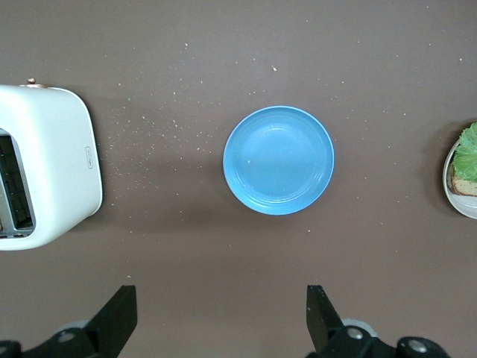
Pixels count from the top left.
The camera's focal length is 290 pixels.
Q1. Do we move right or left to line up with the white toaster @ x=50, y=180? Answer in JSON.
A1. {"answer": "left"}

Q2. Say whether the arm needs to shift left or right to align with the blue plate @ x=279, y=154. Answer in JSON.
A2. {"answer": "right"}

